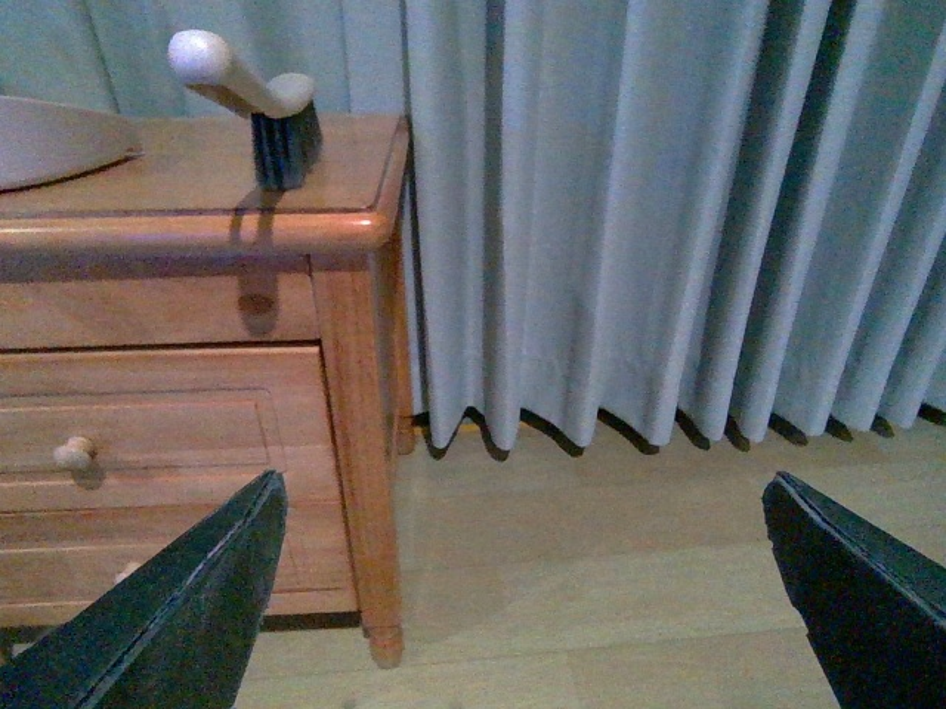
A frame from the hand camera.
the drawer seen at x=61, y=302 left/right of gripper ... Left
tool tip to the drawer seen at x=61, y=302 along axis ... 28.9 cm
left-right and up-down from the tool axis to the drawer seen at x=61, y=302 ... 29.1 cm to the left / 9.5 cm down
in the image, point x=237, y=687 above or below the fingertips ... Below
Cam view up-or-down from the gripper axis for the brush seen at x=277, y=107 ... Up
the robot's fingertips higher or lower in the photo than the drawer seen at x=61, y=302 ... Lower
